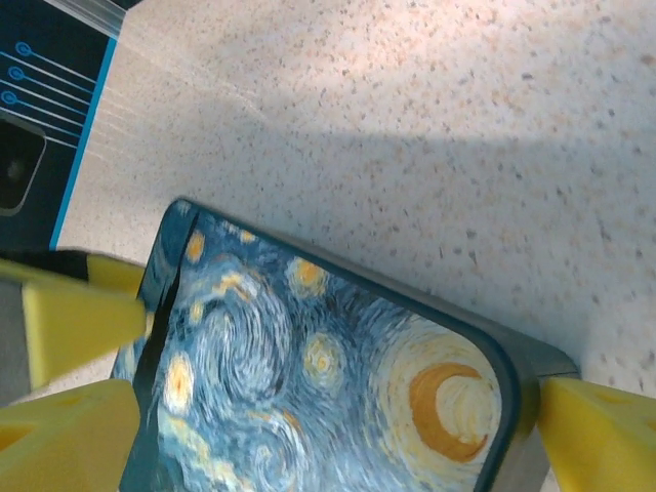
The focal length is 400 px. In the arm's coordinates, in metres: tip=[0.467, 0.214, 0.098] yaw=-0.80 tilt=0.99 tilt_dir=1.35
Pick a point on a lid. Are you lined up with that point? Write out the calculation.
Lid: pixel (328, 369)
Where the gripper would land if lowered straight down: (360, 397)
Gap right in the picture ≈ -0.011 m
Gap up in the picture ≈ 0.008 m
Picture right, in the arm's axes = (cos(yaw), sin(yaw)) = (cos(-0.80), sin(-0.80)) = (0.697, -0.717)
Picture up, in the arm's axes = (-sin(yaw), cos(yaw)) = (0.717, 0.697)
Move = gap right × picture right + gap up × picture up = -0.011 × (0.697, -0.717) + 0.008 × (0.717, 0.697) = (-0.002, 0.013) m
New position = tip + move = (0.467, 0.214) + (-0.002, 0.013) = (0.465, 0.227) m
Length of the move = √((-0.002)² + 0.013²) = 0.013 m
Lined up (within 0.02 m)? 0.013 < 0.02, so yes
